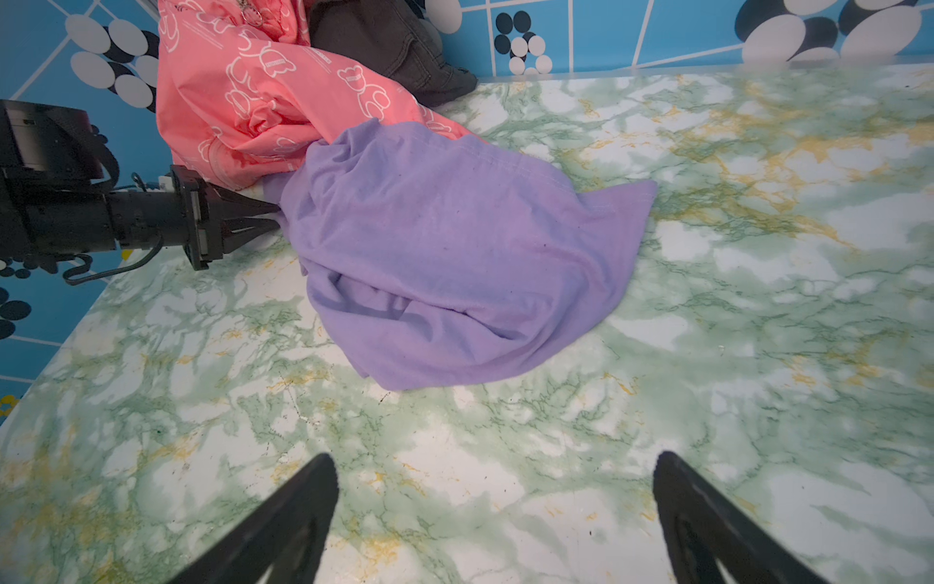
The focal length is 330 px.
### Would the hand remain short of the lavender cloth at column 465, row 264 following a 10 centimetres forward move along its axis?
yes

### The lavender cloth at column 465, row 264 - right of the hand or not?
no

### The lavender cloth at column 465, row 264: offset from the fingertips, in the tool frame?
left 2.0 centimetres, down 4.3 centimetres and forward 23.6 centimetres

